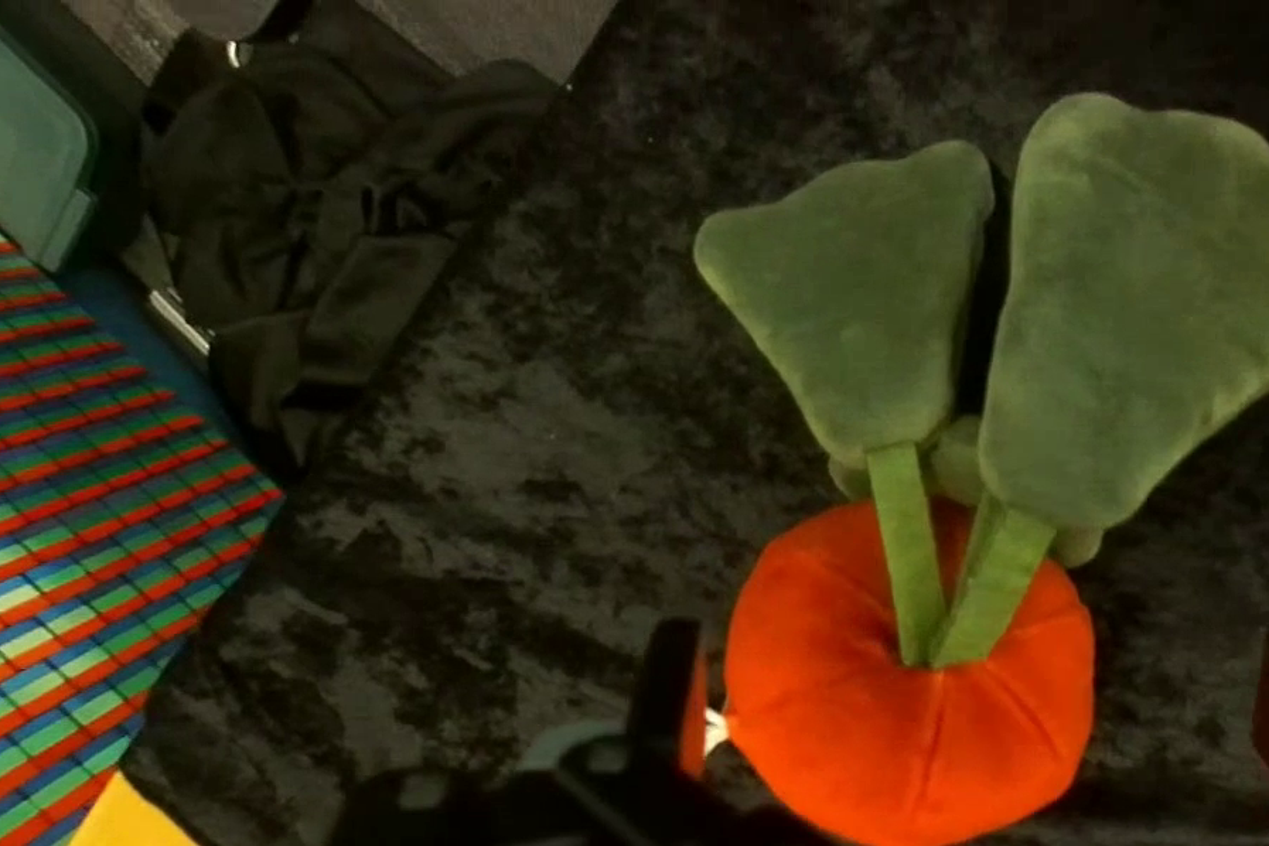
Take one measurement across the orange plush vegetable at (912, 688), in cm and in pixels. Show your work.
True size ≈ 7.4 cm
Edges: (728, 629), (1085, 745)
Apparent size = √((1085 - 728)² + (745 - 629)²) = 375 px
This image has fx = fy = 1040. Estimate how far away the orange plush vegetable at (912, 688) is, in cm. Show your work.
Depth = focal length × true size / apparent size = 1040 × 7.4 / 375 = 20.5 cm
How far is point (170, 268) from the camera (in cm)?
125.1
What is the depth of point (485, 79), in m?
1.132
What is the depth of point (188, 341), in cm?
127.7
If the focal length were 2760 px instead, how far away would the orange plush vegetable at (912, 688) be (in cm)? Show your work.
Depth = focal length × true size / apparent size = 2760 × 7.4 / 375 = 54.5 cm
